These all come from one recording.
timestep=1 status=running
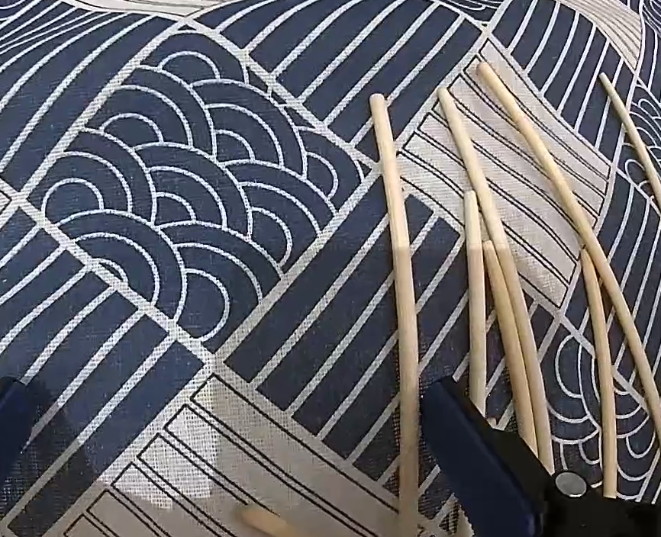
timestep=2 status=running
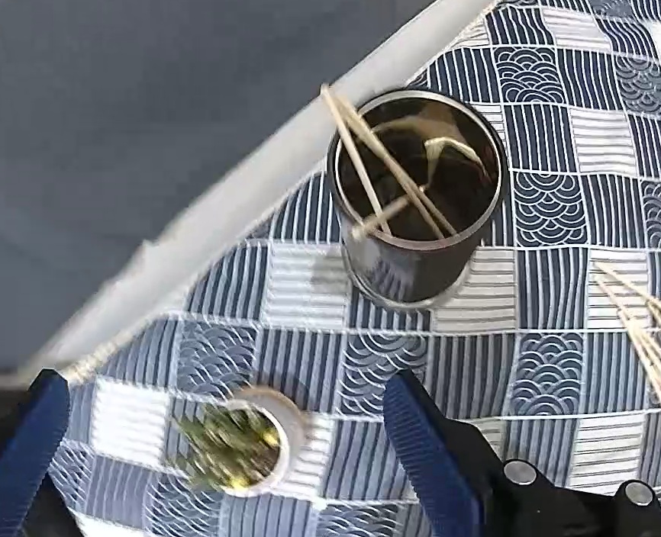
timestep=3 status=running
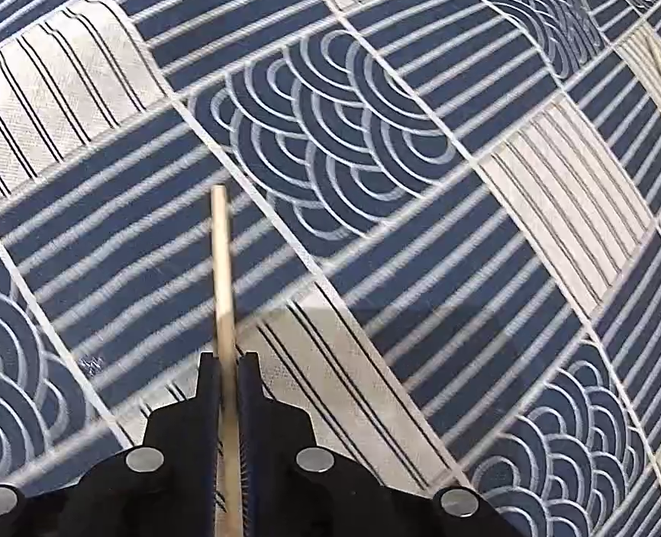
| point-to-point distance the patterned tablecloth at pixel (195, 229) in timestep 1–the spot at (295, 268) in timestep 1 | 0.03 meters |
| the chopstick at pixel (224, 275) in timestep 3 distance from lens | 0.13 meters |
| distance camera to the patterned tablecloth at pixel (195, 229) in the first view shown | 0.12 meters |
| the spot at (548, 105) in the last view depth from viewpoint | 0.18 meters |
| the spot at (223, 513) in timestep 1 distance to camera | 0.10 meters |
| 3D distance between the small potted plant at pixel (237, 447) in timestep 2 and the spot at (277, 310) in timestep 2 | 0.14 meters |
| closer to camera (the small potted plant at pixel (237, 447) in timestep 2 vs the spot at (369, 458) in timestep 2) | the small potted plant at pixel (237, 447) in timestep 2 |
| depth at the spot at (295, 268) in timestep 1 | 0.12 meters |
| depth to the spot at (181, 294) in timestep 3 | 0.13 meters |
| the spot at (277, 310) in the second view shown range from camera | 0.42 meters |
